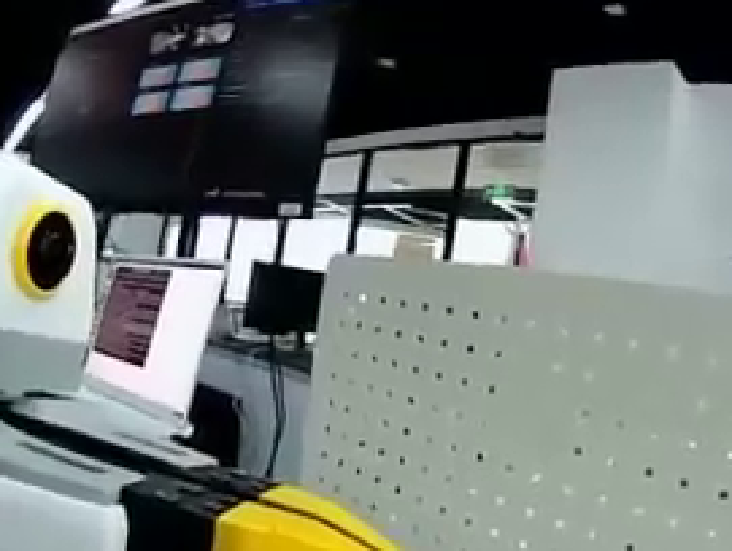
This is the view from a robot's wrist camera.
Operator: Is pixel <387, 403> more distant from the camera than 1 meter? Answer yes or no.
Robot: No.
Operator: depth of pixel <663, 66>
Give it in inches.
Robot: Close to 101.7 inches.
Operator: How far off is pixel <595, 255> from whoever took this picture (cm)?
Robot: 268.3 centimeters, roughly.
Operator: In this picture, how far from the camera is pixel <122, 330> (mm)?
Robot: Approximately 903 millimeters.
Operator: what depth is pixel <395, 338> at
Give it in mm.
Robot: Somewhere near 480 millimeters.
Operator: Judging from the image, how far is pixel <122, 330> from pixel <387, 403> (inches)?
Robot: It comes to 23.9 inches.
